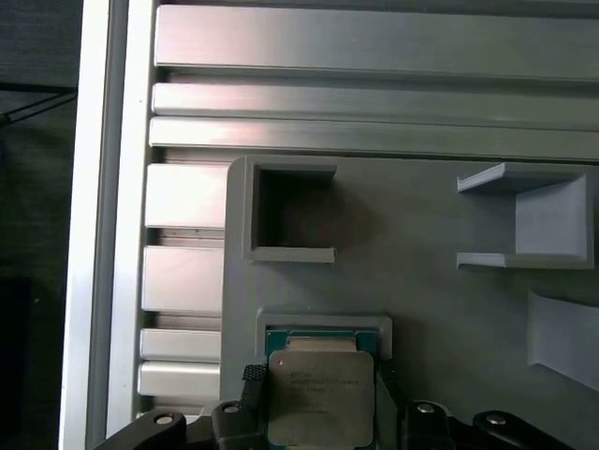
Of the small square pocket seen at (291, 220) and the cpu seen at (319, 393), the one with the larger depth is the small square pocket.
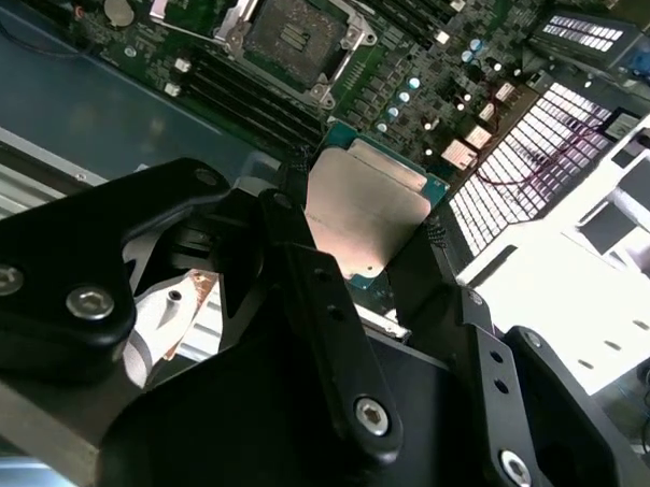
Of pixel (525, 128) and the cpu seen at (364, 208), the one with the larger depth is pixel (525, 128).
